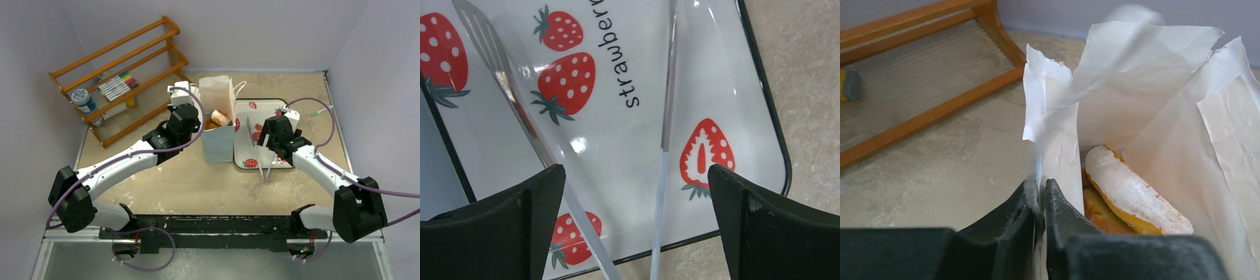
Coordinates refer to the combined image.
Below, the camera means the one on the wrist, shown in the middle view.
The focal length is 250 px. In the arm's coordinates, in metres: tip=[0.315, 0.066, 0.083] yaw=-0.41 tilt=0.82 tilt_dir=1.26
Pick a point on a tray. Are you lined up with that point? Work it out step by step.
Tray: at (738, 86)
Where the gripper would land if it went straight down: (645, 154)
Error right in the picture ≈ 0.076 m
Error up in the picture ≈ 0.057 m
Picture right, in the arm's axes = (cos(yaw), sin(yaw)) = (cos(-0.41), sin(-0.41)) = (0.917, -0.399)
Picture up, in the arm's axes = (-sin(yaw), cos(yaw)) = (0.399, 0.917)
Move = error right · picture right + error up · picture up = 0.076 · (0.917, -0.399) + 0.057 · (0.399, 0.917) = (0.092, 0.022) m
Target = tip + move = (0.315, 0.066) + (0.092, 0.022) = (0.407, 0.088) m
Length of the move = √(0.092² + 0.022²) = 0.095 m
Lined up (within 0.02 m)? 0.095 ≥ 0.02, so no
